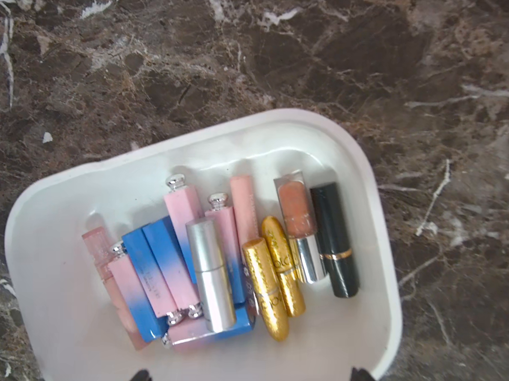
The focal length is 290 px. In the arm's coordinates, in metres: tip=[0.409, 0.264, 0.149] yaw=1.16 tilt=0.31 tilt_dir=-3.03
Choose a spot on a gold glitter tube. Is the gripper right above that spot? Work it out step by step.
Gold glitter tube: pixel (270, 227)
Spot straight below the gripper: (277, 231)
Offset right in the picture ≈ -0.004 m
Offset up in the picture ≈ 0.002 m
Picture right, in the arm's axes = (cos(yaw), sin(yaw)) = (cos(1.16), sin(1.16)) = (0.399, 0.917)
Picture up, in the arm's axes = (-sin(yaw), cos(yaw)) = (-0.917, 0.399)
Move = offset right × picture right + offset up × picture up = -0.004 × (0.399, 0.917) + 0.002 × (-0.917, 0.399) = (-0.003, -0.003) m
Goal = tip + move = (0.409, 0.264) + (-0.003, -0.003) = (0.406, 0.261) m
Distance to move = √((-0.003)² + (-0.003)²) = 0.004 m
Lined up (within 0.02 m)? 0.004 < 0.02, so yes
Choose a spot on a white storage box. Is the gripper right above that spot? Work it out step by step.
White storage box: pixel (250, 373)
Spot straight below the gripper: (277, 231)
Offset right in the picture ≈ -0.012 m
Offset up in the picture ≈ -0.080 m
Picture right, in the arm's axes = (cos(yaw), sin(yaw)) = (cos(1.16), sin(1.16)) = (0.399, 0.917)
Picture up, in the arm's axes = (-sin(yaw), cos(yaw)) = (-0.917, 0.399)
Move = offset right × picture right + offset up × picture up = -0.012 × (0.399, 0.917) + (-0.080) × (-0.917, 0.399) = (0.069, -0.043) m
Goal = tip + move = (0.409, 0.264) + (0.069, -0.043) = (0.478, 0.221) m
Distance to move = √(0.069² + (-0.043)²) = 0.081 m
Lined up (within 0.02 m)? 0.081 ≥ 0.02, so no
